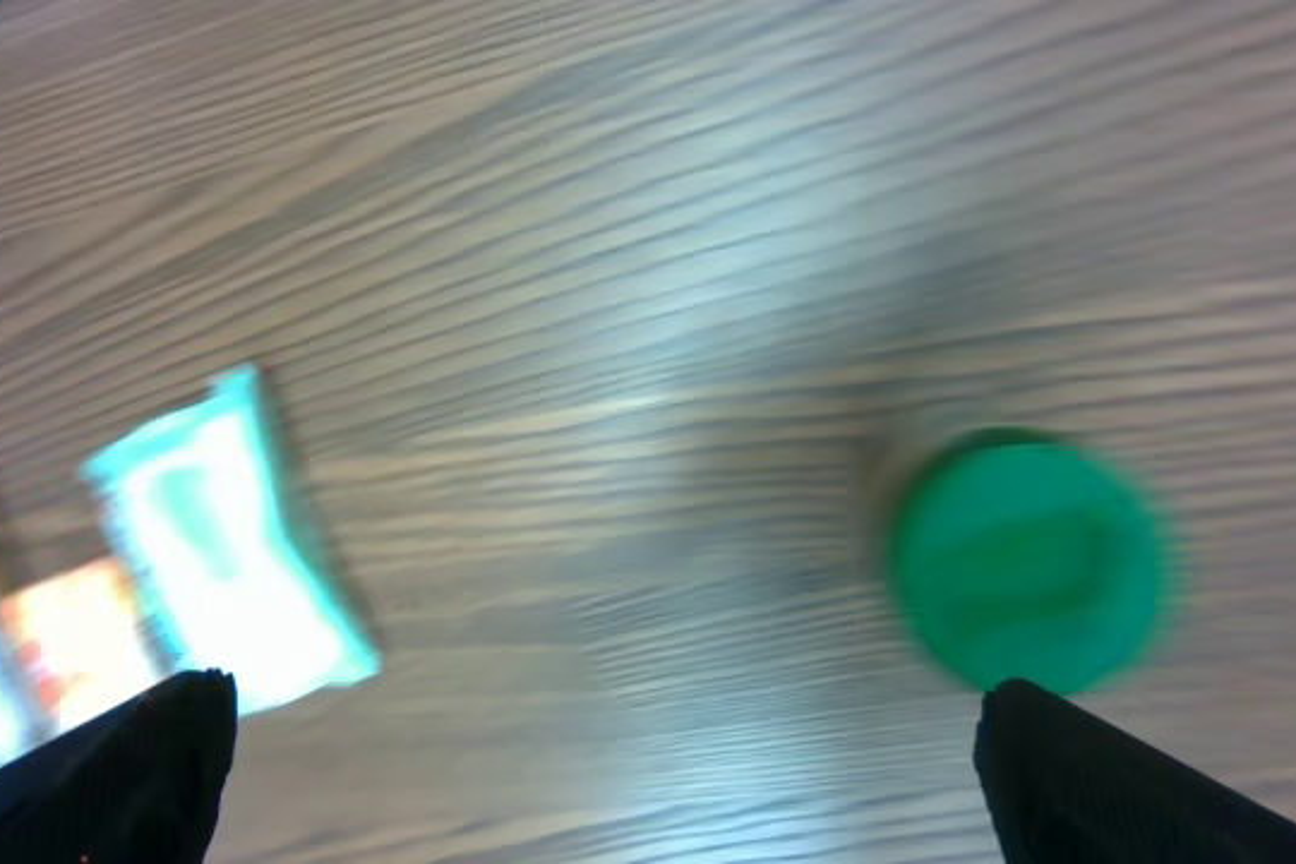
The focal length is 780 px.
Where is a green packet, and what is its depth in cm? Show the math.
Pixel: (210, 529)
Endpoints: (166, 415), (289, 702)
Span in the image = √((289 - 166)² + (702 - 415)²) = 312 px
Real span ≈ 12.6 cm
Depth = focal length · real span / span in the image = 780 · 12.6 / 312 = 31.5 cm
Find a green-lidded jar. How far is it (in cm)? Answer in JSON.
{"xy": [1026, 550], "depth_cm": 18.6}
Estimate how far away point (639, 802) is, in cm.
30.9
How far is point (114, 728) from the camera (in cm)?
7.5
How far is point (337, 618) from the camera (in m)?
0.314
